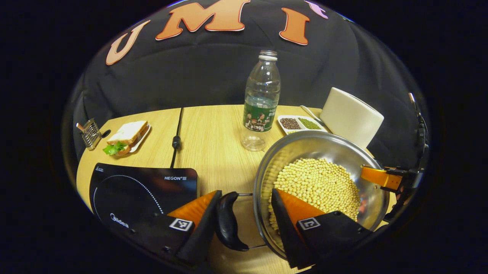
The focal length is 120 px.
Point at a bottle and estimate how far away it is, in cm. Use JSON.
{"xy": [263, 85], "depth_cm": 17.8}
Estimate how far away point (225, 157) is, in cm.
23.9
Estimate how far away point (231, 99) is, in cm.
54.0
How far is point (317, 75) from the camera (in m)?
0.477
